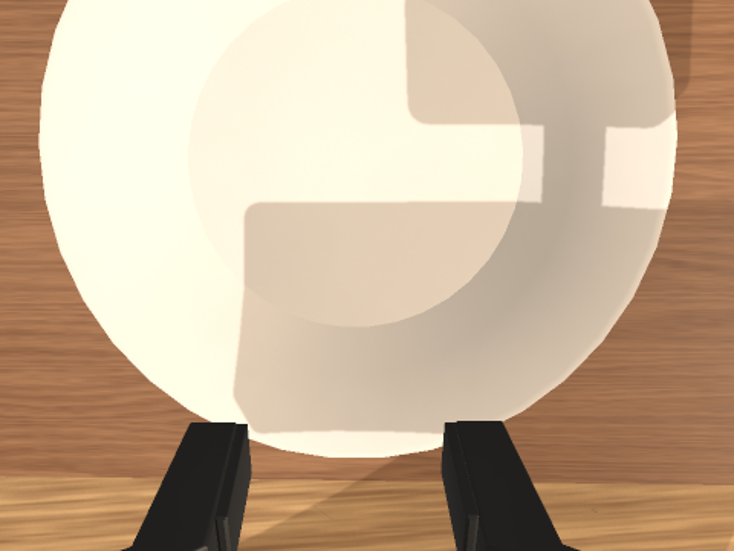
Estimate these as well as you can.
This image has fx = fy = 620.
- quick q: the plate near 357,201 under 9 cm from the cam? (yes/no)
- No.
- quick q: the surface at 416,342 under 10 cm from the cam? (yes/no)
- No.
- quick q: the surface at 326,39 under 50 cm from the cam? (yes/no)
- Yes.
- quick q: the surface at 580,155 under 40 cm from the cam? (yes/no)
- Yes.
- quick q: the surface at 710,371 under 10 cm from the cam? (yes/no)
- No.
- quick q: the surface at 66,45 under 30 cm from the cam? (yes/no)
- Yes.
